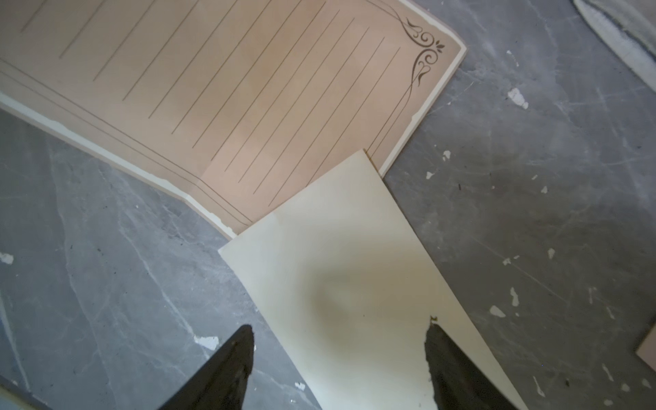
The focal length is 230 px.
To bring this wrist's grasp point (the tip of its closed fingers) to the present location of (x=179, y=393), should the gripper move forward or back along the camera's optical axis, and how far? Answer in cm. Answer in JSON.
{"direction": "back", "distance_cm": 3.3}

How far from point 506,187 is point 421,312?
0.092 metres

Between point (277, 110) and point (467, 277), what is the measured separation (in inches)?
6.22

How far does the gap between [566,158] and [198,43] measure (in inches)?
9.95

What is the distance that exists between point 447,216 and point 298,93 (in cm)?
12.2

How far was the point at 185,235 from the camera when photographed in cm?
14.8

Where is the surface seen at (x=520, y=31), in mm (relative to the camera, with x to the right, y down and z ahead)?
(124, -110, 154)

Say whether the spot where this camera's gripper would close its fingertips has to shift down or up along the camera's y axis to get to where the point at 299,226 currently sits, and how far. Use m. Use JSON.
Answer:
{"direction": "up", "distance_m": 0.039}

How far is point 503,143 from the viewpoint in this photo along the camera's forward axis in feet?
0.491

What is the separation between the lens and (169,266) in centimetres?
14.7

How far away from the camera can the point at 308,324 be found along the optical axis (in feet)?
0.472

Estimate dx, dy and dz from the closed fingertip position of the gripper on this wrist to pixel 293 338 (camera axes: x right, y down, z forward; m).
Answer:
(-0.027, 0.026, 0.048)

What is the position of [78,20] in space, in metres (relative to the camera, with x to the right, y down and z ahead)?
(-0.173, -0.117, 0.156)

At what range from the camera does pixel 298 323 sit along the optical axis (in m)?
0.144

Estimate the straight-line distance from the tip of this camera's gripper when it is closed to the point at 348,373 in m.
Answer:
0.065

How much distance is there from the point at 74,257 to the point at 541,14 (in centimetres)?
34.1

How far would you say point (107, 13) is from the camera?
6.13 inches

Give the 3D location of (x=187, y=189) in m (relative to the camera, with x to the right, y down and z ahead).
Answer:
(-0.096, -0.011, 0.149)

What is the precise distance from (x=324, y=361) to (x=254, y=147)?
13.3 centimetres

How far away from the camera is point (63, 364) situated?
14.4 centimetres

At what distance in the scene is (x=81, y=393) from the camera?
0.468 ft

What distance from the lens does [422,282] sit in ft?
0.475
